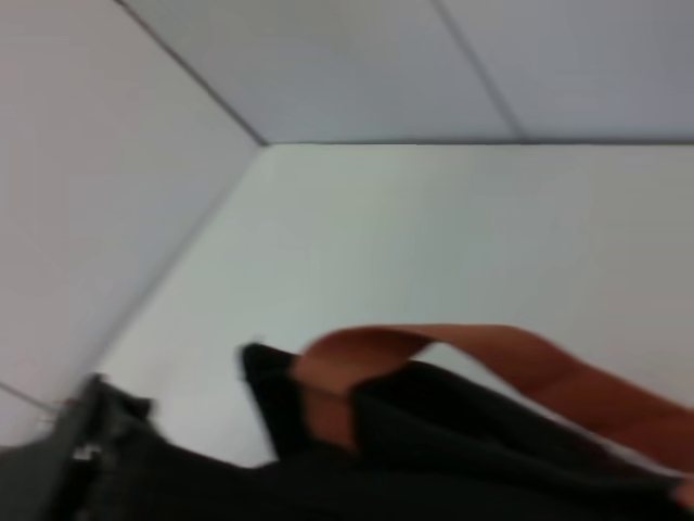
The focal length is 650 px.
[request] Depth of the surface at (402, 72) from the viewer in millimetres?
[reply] 530
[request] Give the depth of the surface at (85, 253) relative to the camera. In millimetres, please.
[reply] 745
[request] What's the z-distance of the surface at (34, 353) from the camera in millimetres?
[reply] 732
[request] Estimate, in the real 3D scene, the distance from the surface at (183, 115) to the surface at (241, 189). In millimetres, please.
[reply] 109
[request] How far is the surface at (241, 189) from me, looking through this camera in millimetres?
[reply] 789
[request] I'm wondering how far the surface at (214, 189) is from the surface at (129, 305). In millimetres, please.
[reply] 175
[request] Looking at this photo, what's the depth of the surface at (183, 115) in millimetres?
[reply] 781
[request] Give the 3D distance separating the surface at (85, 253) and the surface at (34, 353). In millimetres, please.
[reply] 122
